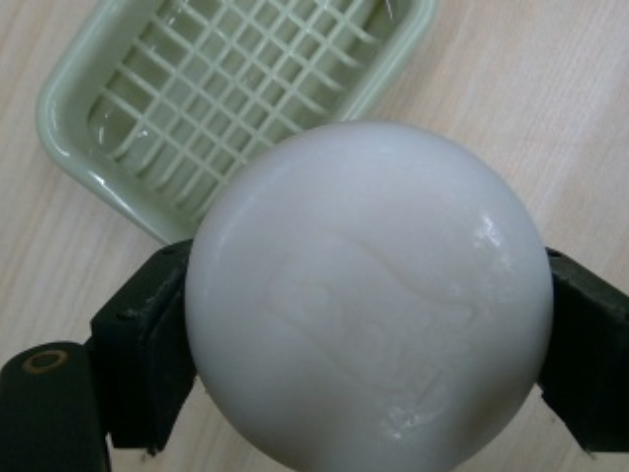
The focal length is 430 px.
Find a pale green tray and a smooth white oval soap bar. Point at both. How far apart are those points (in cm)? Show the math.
Pale green tray: at (192, 80), depth ~ 15.7 cm
Smooth white oval soap bar: at (367, 299), depth ~ 6.9 cm
Offset across the image ~ 8.6 cm
Depth offset = 15.7 - 6.9 = 8.8 cm
Total distance = sqrt(offset across the image**2 + depth offset**2) = sqrt(8.6**2 + 8.8**2) = 12.3 cm
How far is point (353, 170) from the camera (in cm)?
7.0
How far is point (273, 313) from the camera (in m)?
0.071
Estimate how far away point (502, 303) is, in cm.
7.0
